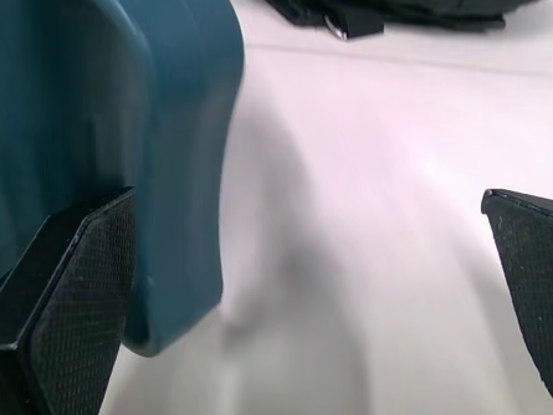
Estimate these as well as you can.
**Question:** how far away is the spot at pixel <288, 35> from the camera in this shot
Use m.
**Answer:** 0.267 m.

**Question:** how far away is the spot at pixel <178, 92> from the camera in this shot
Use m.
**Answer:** 0.062 m.

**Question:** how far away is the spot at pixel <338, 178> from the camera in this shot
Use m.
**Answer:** 0.171 m.

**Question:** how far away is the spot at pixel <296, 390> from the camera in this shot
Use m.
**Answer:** 0.113 m.

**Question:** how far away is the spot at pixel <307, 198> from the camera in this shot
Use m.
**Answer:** 0.160 m.

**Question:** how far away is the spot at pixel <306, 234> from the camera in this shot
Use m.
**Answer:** 0.148 m.

